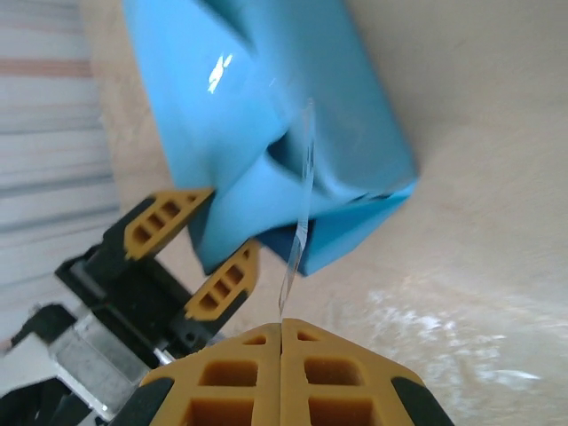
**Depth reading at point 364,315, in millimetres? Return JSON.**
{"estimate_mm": 247}

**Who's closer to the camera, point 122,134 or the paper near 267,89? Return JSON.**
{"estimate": "paper near 267,89"}

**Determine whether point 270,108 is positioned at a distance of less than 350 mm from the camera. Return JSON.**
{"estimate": true}

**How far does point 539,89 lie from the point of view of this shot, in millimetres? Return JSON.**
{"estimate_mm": 142}

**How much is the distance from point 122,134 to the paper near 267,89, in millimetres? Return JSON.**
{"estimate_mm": 534}

